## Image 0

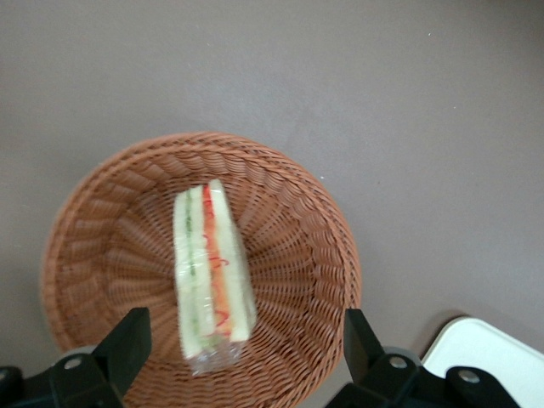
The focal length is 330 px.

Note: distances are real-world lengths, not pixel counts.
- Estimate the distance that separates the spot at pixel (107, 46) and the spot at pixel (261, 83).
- Measured in 3D, the distance from the spot at pixel (107, 46) to the spot at pixel (261, 83) is 15.4 centimetres.
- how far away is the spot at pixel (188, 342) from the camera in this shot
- From where the picture was taken, the spot at pixel (188, 342) is about 23.2 centimetres away.
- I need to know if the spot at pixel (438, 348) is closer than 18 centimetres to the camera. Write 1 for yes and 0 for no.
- 0
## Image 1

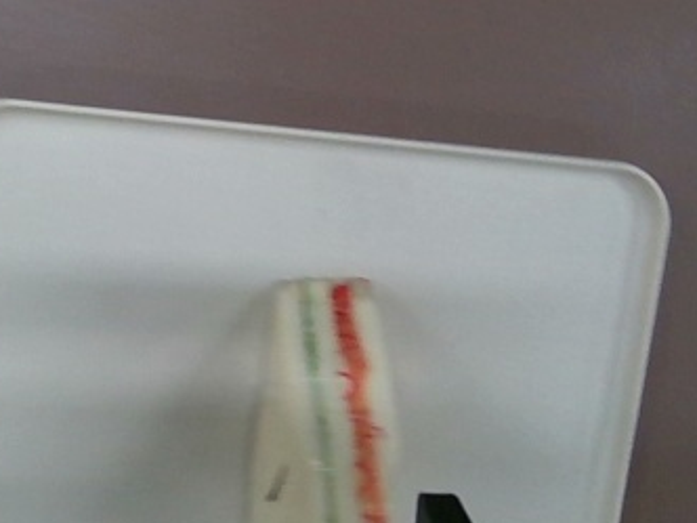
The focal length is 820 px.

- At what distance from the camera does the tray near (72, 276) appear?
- The tray near (72, 276) appears at a camera distance of 39.0 centimetres.
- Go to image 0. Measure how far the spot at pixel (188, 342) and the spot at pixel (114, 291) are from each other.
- The spot at pixel (188, 342) and the spot at pixel (114, 291) are 15.1 centimetres apart.
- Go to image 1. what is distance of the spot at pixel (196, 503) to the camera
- The spot at pixel (196, 503) is at a depth of 42.6 centimetres.
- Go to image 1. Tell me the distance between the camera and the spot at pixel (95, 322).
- The z-distance from the camera to the spot at pixel (95, 322) is 39.7 centimetres.
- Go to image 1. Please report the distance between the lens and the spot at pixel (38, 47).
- Judging by eye, the spot at pixel (38, 47) is 37.2 centimetres from the camera.
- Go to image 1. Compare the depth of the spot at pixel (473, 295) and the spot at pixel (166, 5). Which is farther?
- Between the spot at pixel (473, 295) and the spot at pixel (166, 5), the more distant from the lens is the spot at pixel (473, 295).
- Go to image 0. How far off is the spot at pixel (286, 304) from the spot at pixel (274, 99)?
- The segment joining the spot at pixel (274, 99) and the spot at pixel (286, 304) has a length of 21.6 centimetres.
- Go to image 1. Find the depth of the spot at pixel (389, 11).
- The range from the camera to the spot at pixel (389, 11) is 41.7 centimetres.
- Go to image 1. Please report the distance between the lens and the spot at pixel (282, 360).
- From where the picture was taken, the spot at pixel (282, 360) is about 41.5 centimetres away.
